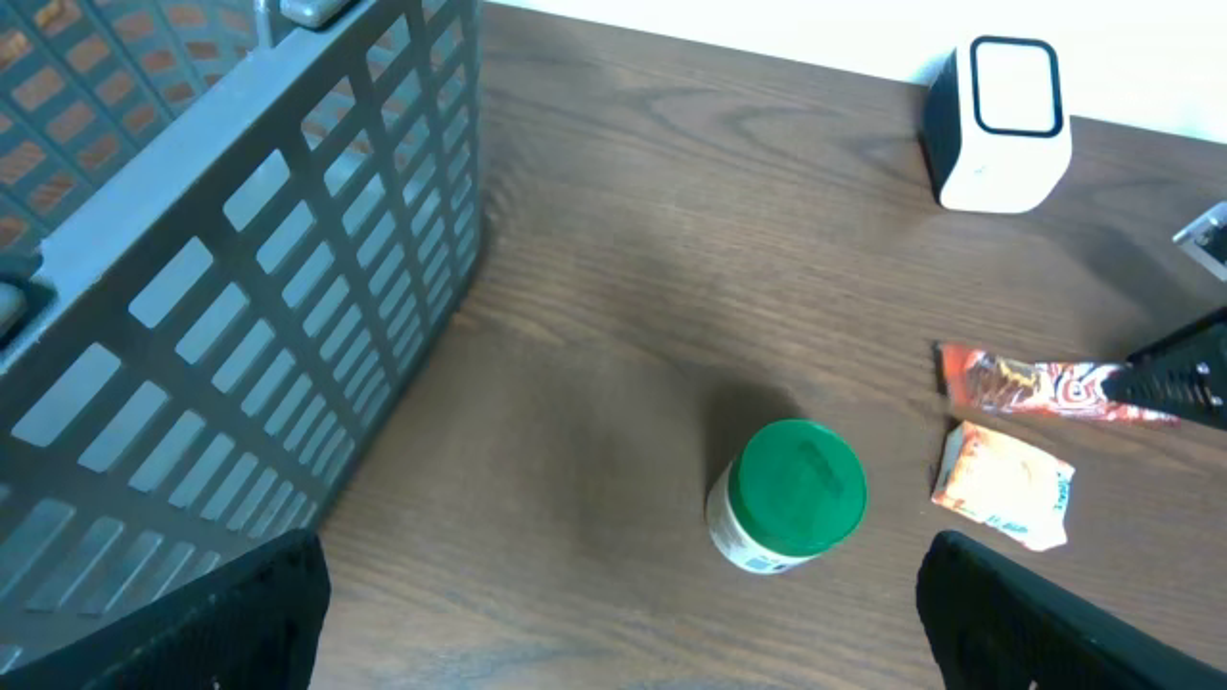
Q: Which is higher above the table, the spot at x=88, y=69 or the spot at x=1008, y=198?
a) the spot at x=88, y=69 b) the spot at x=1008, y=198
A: a)
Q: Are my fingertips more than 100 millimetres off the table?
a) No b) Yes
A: b)
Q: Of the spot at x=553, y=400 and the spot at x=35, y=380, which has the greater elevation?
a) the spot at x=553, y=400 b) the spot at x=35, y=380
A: b)
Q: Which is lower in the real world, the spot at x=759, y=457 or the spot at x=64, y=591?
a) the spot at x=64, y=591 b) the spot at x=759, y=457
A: b)
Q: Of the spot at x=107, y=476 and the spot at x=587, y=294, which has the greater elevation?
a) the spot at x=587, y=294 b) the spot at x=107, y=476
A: b)
